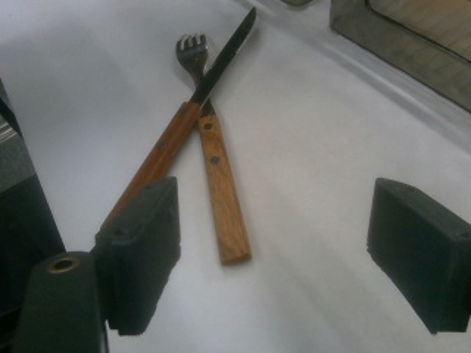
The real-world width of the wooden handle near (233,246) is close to 14 mm.
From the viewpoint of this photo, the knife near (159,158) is 192 mm away.
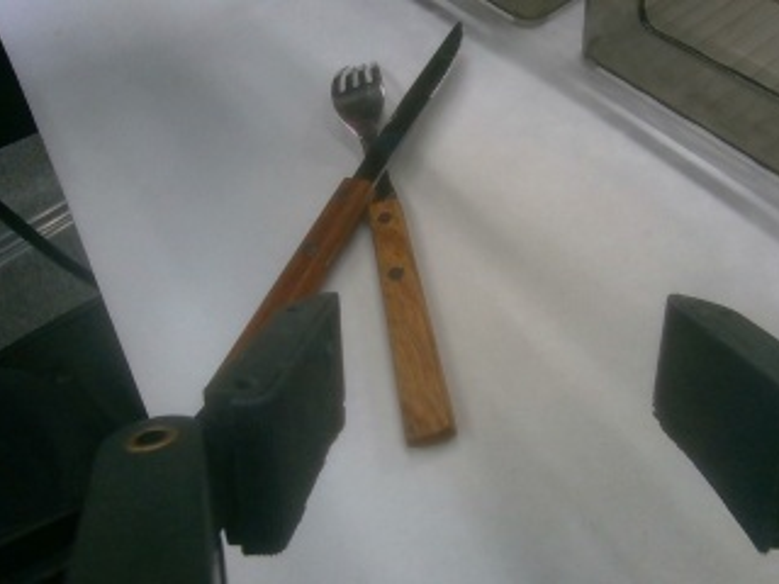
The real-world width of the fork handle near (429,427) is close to 14 mm.
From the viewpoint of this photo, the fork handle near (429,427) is 162 mm away.
